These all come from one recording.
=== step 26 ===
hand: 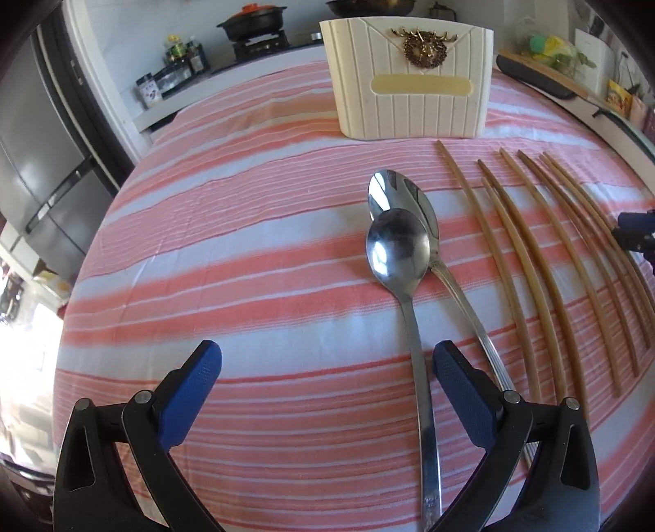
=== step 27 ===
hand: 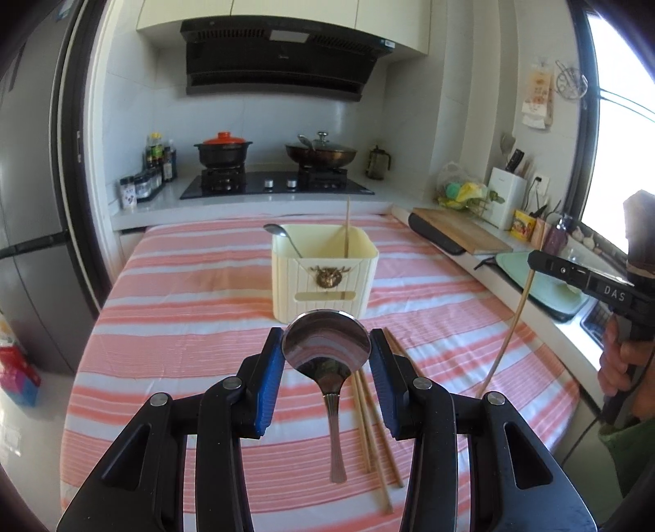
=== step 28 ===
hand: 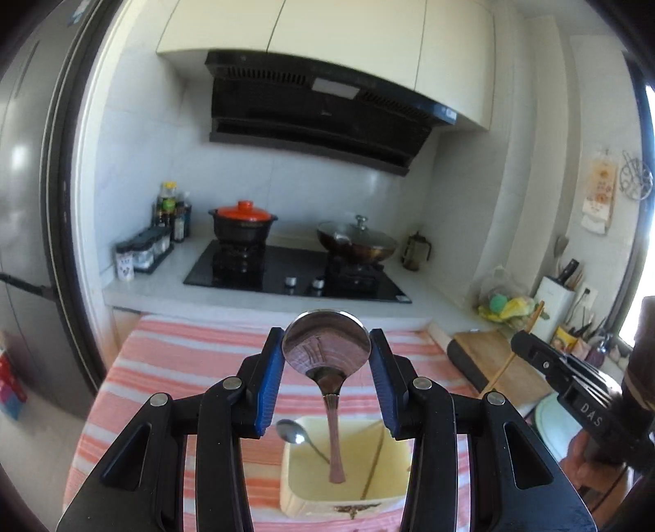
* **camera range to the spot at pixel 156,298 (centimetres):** 55.9
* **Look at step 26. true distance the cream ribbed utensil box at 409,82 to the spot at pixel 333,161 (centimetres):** 10.2
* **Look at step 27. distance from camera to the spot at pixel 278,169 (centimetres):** 125.8
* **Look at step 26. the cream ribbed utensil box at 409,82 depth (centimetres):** 16.5
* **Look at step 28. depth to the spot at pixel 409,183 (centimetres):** 117.2
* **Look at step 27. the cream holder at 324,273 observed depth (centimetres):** 36.1
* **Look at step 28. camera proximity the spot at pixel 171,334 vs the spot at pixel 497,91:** spot at pixel 171,334
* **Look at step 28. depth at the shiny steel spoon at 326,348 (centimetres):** 10.6
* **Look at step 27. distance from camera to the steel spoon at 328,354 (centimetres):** 10.4
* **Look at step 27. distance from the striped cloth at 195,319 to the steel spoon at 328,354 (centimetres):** 35.5
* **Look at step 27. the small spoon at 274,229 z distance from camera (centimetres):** 41.4
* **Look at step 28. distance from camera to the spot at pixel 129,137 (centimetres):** 51.4
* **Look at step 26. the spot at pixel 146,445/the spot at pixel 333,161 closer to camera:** spot at pixel 146,445
